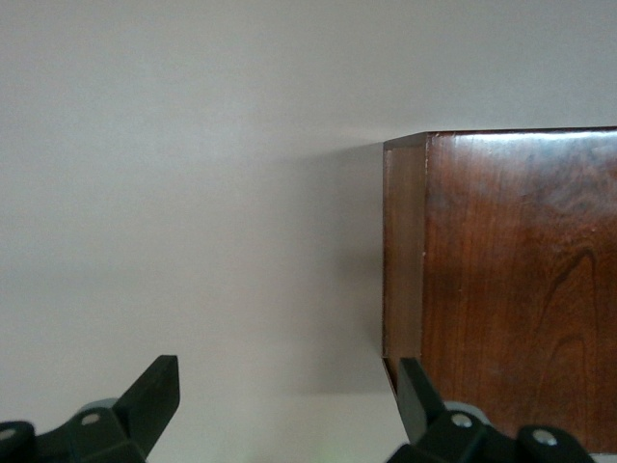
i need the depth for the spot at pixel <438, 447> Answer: 0.093 m.
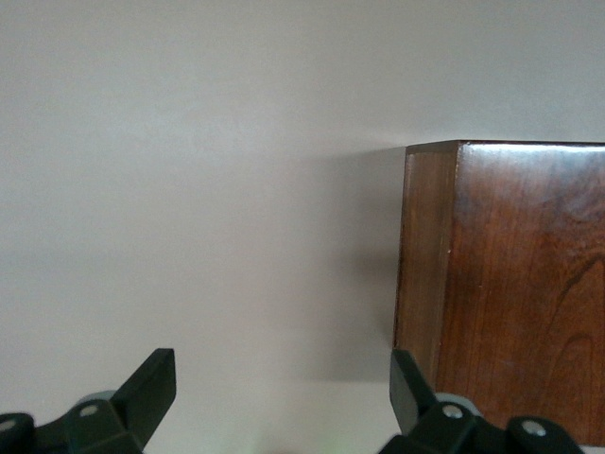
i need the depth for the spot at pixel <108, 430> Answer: 0.097 m.
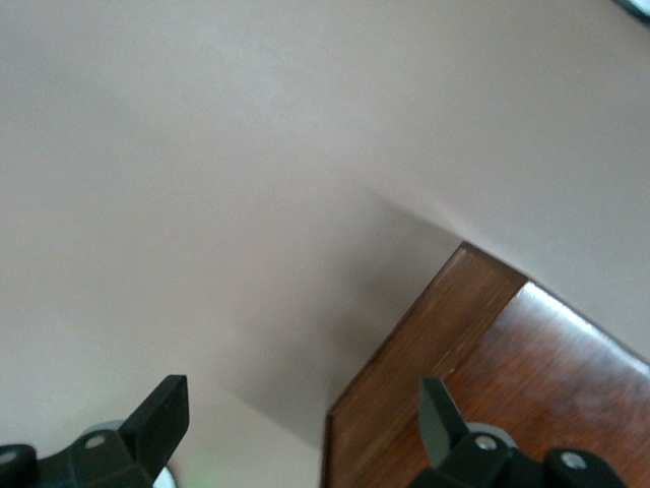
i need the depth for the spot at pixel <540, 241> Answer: 0.560 m.
